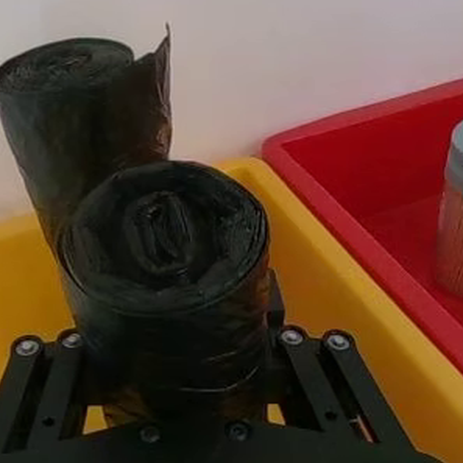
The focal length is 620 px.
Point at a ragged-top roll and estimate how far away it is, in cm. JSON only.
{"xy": [84, 108], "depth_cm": 19.1}
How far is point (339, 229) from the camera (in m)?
0.269
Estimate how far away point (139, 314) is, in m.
0.125
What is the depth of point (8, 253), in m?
0.295
